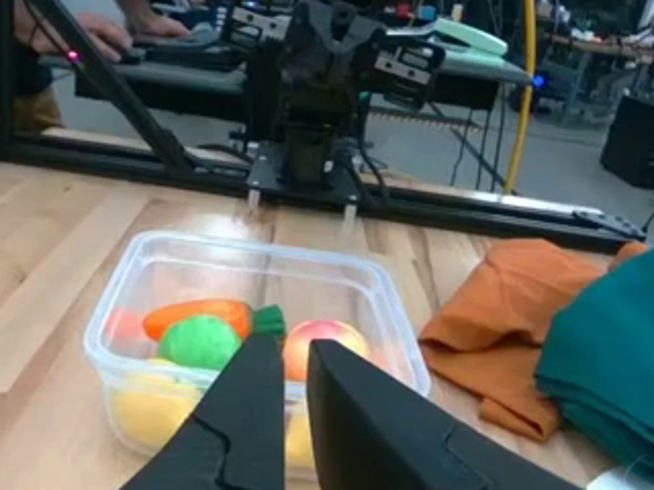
depth reading for the surface at [561, 168] (cm): 490.3
3D distance between the surface at [278, 137] and the surface at [620, 178] (cm): 455.7
estimated 3D distance, the surface at [393, 184] to the surface at [558, 266] (cm): 26.6
the surface at [278, 137] z-depth (cm): 77.1
estimated depth of the surface at [620, 178] (cm): 484.9
nearer of the surface at [231, 203] and the surface at [393, 184]: surface at [231, 203]
depth at the surface at [558, 266] (cm): 63.4
depth to the surface at [205, 68] (cm): 113.9
